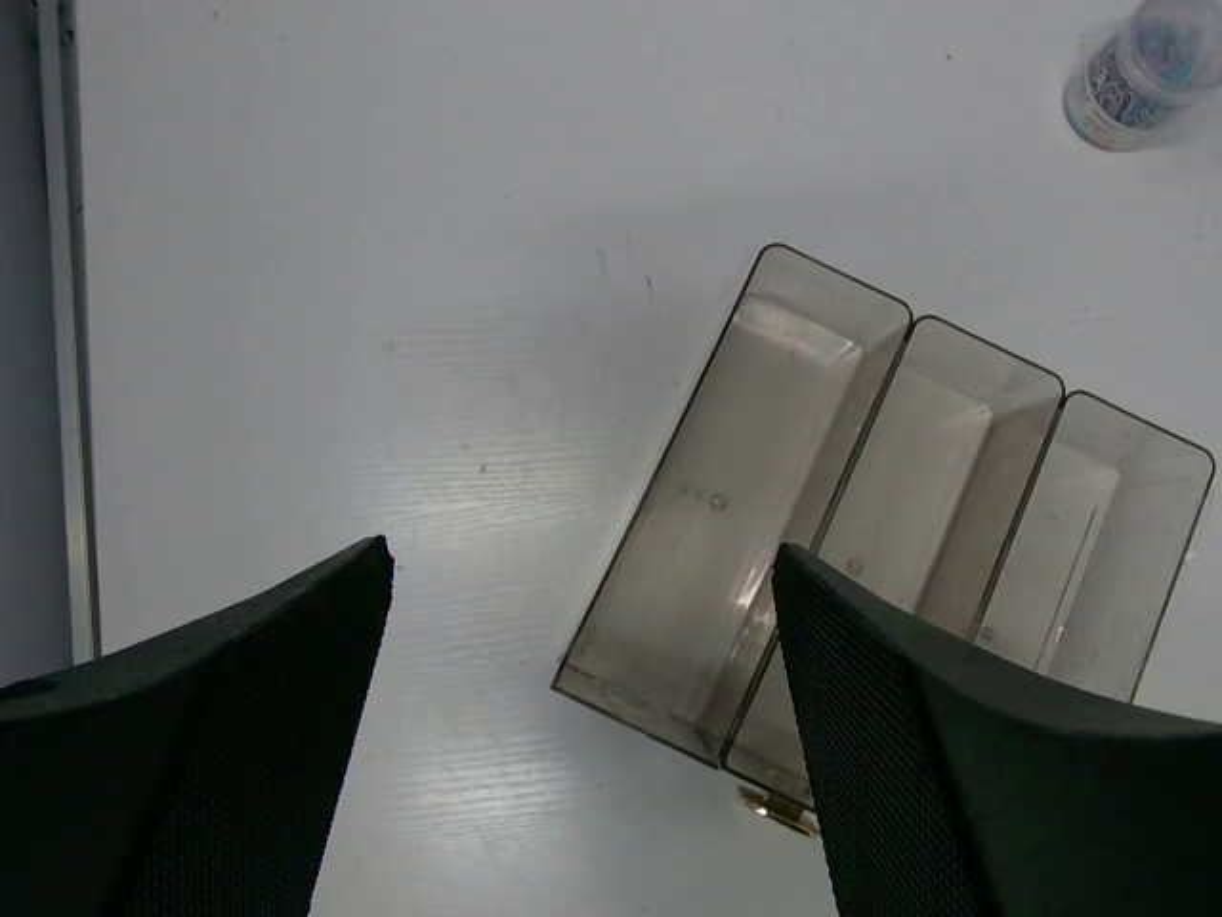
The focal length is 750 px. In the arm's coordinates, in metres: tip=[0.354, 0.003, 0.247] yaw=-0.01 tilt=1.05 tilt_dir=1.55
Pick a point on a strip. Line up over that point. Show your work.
Strip: pixel (67, 325)
Where the gripper would land: (585, 573)
Gap right in the image ≈ -0.275 m
Gap up in the image ≈ 0.124 m
Image right, in the arm's axes = (cos(yaw), sin(yaw)) = (cos(-0.01), sin(-0.01)) = (1.000, -0.010)
Image up, in the arm's axes = (-sin(yaw), cos(yaw)) = (0.010, 1.000)
Move = gap right × image right + gap up × image up = -0.275 × (1.000, -0.010) + 0.124 × (0.010, 1.000) = (-0.274, 0.127) m
Goal = tip + move = (0.354, 0.003) + (-0.274, 0.127) = (0.080, 0.130) m
Length of the move = √((-0.274)² + 0.127²) = 0.302 m
Lined up before the move (within 0.02 m)? 0.302 ≥ 0.02, so no
